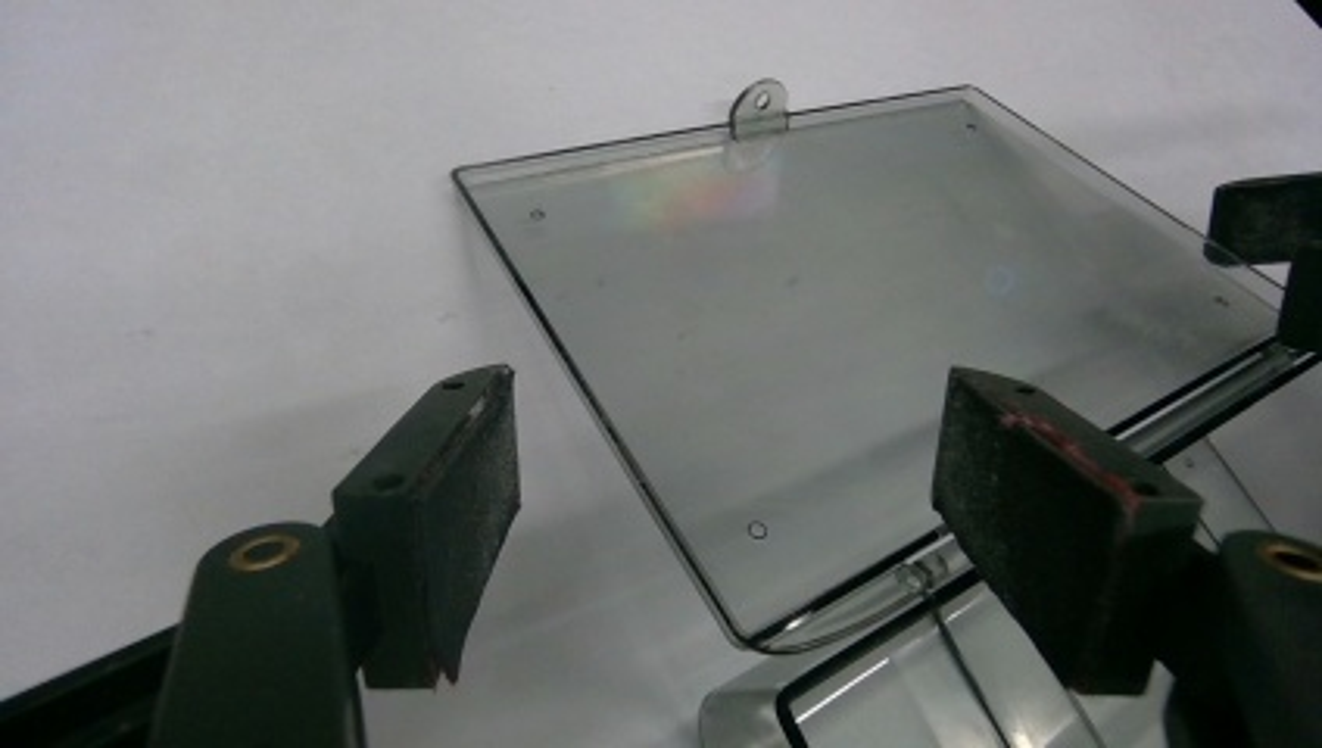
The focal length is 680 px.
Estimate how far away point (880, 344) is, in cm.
18.0
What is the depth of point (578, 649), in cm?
12.7
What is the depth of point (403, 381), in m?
0.14
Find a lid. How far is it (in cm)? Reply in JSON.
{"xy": [768, 272], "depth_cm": 17.9}
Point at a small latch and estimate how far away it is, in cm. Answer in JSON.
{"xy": [759, 116], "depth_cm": 20.0}
